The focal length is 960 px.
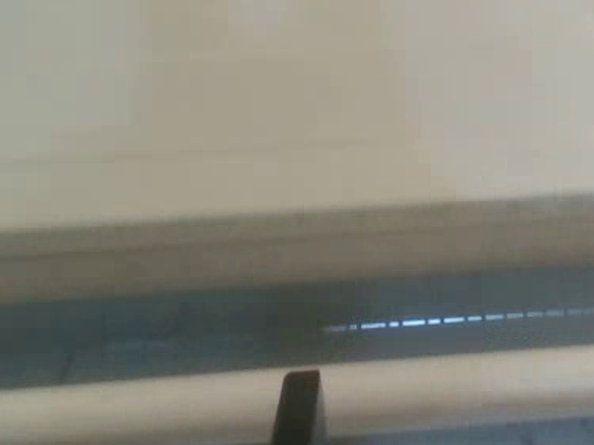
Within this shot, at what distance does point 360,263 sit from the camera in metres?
0.310

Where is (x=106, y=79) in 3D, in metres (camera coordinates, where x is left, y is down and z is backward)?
(0.061, -0.046, -0.314)

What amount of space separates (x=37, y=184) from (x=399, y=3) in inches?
5.18

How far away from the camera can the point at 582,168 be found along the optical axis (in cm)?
29.6

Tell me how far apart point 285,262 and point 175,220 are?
0.038m

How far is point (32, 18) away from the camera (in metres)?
0.324

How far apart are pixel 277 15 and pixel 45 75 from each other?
0.078 m

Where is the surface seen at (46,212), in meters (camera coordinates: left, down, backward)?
(0.076, -0.003, -0.298)

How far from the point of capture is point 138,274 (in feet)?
1.016

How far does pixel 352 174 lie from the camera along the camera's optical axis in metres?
0.298

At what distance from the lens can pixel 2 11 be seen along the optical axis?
0.326 meters

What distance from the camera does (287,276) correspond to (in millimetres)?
313

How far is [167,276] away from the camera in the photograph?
310 millimetres

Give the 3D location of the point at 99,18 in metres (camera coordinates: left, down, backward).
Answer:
(0.065, -0.068, -0.324)

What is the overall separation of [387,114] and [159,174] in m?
0.074

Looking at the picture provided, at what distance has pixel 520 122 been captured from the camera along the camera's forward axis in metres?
0.303

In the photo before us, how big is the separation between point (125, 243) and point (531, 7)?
0.155m

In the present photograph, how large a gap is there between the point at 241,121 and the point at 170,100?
2.4 cm
